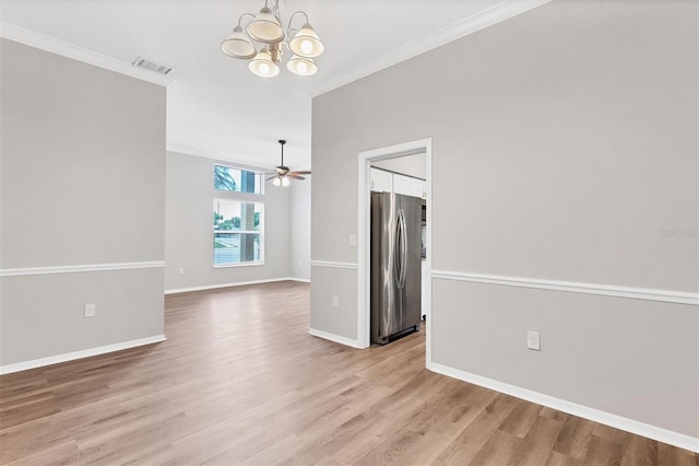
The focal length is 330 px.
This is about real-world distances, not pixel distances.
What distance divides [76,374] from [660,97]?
15.8 ft

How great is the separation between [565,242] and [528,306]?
0.55 meters

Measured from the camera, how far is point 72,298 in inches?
129

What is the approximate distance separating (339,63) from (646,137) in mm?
2711

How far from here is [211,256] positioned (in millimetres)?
7633

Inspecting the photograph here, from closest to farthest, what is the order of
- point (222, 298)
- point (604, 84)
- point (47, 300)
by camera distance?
point (604, 84)
point (47, 300)
point (222, 298)

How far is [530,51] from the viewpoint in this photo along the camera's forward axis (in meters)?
2.51

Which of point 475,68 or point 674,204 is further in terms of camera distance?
point 475,68

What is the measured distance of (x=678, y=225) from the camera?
1970 millimetres

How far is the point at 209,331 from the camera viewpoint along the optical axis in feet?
13.7

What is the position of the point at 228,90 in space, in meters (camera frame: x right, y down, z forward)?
(-1.52, -1.80, 4.18)

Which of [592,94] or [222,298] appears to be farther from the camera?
[222,298]

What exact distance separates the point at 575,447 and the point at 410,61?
10.7 ft

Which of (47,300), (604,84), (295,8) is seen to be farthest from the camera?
(47,300)

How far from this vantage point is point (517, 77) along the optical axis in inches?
102

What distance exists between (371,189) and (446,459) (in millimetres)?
2825

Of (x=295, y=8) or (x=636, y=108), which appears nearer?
(x=636, y=108)

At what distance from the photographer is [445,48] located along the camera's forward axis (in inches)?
117

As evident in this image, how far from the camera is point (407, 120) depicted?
10.7 ft

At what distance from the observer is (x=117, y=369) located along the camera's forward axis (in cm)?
302

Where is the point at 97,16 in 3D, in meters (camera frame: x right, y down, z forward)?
(-2.11, -1.81, 2.78)

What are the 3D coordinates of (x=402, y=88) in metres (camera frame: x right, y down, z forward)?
(0.53, -1.44, 3.30)

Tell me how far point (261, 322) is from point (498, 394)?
318 centimetres
